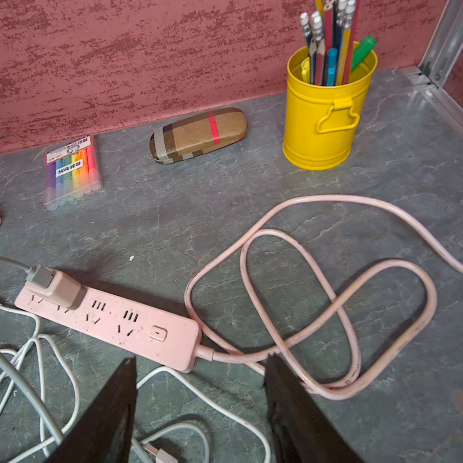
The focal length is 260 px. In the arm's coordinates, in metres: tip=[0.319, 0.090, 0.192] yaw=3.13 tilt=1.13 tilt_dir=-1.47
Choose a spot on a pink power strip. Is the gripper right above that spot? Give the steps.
Pink power strip: at (110, 324)
Where the gripper would land: (243, 412)
Gap right in the picture ≈ -0.130 m
Gap up in the picture ≈ 0.070 m
Picture right, in the arm's axes = (cos(yaw), sin(yaw)) = (cos(3.13), sin(3.13)) = (-1.000, 0.012)
Picture up, in the arm's axes = (-sin(yaw), cos(yaw)) = (-0.012, -1.000)
Move = gap right × picture right + gap up × picture up = -0.130 × (-1.000, 0.012) + 0.070 × (-0.012, -1.000) = (0.129, -0.072) m
Goal = tip + move = (0.319, 0.090) + (0.129, -0.072) = (0.448, 0.018) m
Distance to move = √(0.129² + (-0.072)²) = 0.148 m
Lined up (within 0.02 m)? 0.148 ≥ 0.02, so no
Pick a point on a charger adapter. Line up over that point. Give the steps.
Charger adapter: at (60, 289)
Where the gripper would land: (243, 412)
Gap right in the picture ≈ -0.169 m
Gap up in the picture ≈ 0.094 m
Picture right, in the arm's axes = (cos(yaw), sin(yaw)) = (cos(3.13), sin(3.13)) = (-1.000, 0.012)
Picture up, in the arm's axes = (-sin(yaw), cos(yaw)) = (-0.012, -1.000)
Move = gap right × picture right + gap up × picture up = -0.169 × (-1.000, 0.012) + 0.094 × (-0.012, -1.000) = (0.168, -0.096) m
Goal = tip + move = (0.319, 0.090) + (0.168, -0.096) = (0.487, -0.006) m
Distance to move = √(0.168² + (-0.096)²) = 0.193 m
Lined up before moving (within 0.02 m)? 0.193 ≥ 0.02, so no
